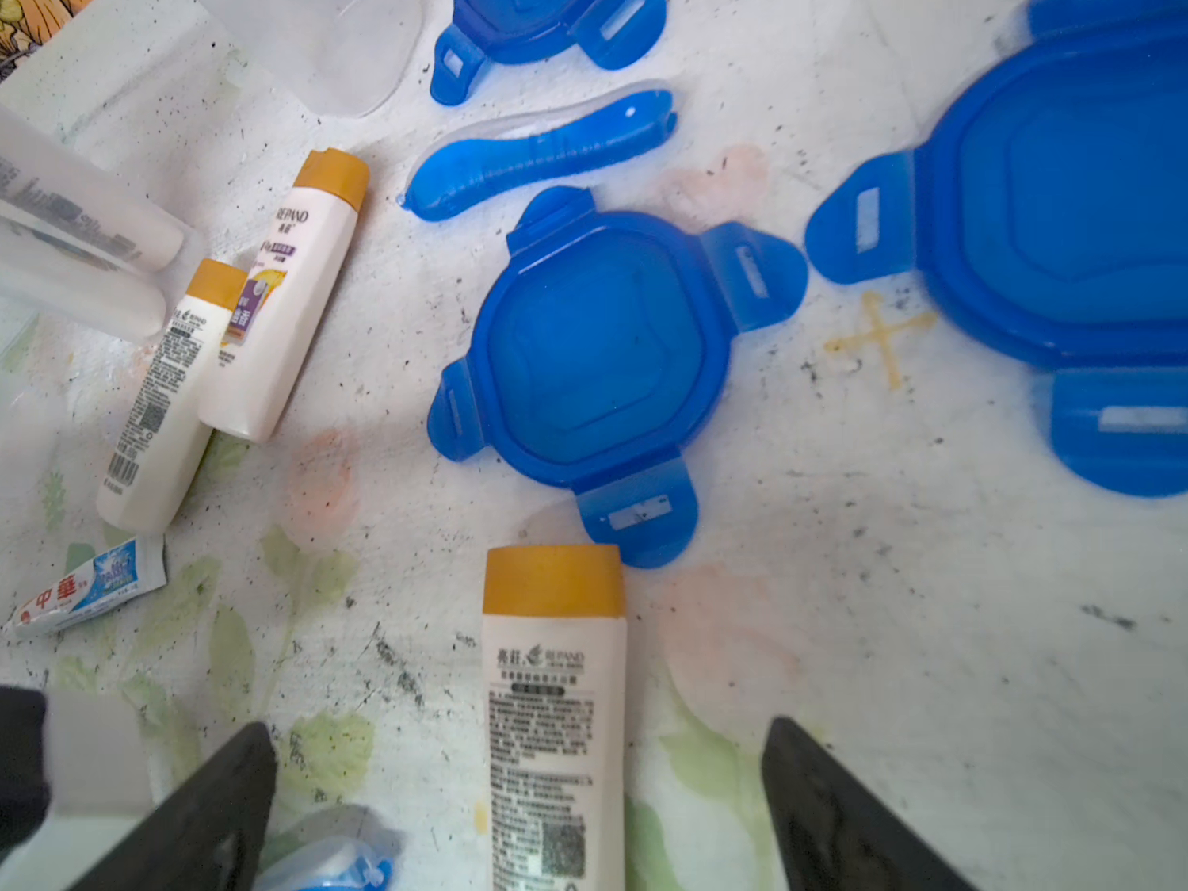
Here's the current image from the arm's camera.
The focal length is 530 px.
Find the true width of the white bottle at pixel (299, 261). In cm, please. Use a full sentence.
The true width of the white bottle at pixel (299, 261) is 3.3 centimeters.
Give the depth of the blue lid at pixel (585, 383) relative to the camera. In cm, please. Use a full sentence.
From where the picture was taken, the blue lid at pixel (585, 383) is about 16.9 centimeters away.
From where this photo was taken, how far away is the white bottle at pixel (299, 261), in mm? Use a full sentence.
The white bottle at pixel (299, 261) appears at a camera distance of 216 millimeters.
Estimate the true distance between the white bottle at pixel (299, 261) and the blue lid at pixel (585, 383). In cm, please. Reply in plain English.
Straight-line distance, the white bottle at pixel (299, 261) to the blue lid at pixel (585, 383): 13.0 centimeters.
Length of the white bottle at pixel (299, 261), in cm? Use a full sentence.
The longest measurement of the white bottle at pixel (299, 261) is around 11.8 centimeters.
